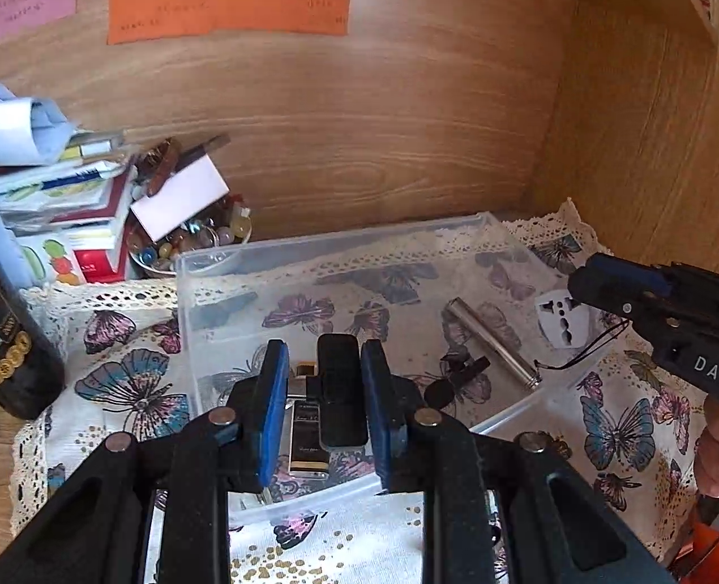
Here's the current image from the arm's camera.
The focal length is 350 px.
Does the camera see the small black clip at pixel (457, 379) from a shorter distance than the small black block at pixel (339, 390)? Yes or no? No.
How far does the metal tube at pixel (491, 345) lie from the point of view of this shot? 27.4 centimeters.
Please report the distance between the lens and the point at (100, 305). It's roughly 20.5 centimeters from the lens.
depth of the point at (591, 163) It's about 35.5 centimeters away.
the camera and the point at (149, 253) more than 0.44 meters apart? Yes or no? No.
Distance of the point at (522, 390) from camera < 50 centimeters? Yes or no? Yes.
